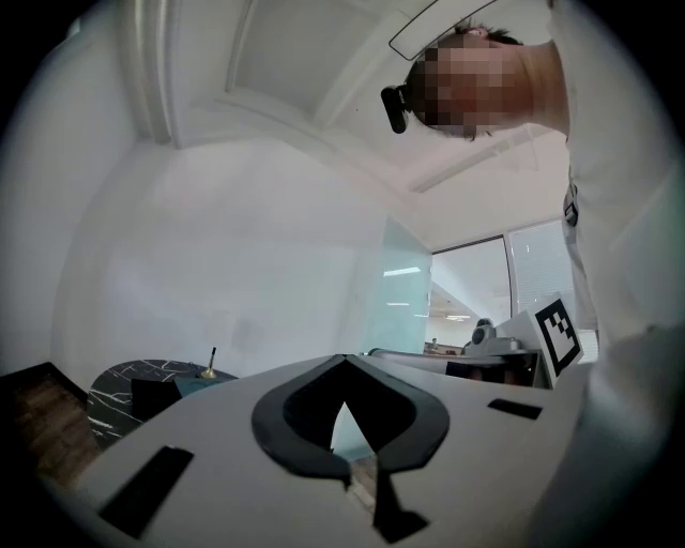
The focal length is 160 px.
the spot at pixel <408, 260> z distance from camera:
158 cm
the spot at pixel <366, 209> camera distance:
142 cm
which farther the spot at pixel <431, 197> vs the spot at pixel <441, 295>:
the spot at pixel <441, 295>
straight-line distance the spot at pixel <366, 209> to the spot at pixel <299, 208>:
63 cm
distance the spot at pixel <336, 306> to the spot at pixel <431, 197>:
203 cm
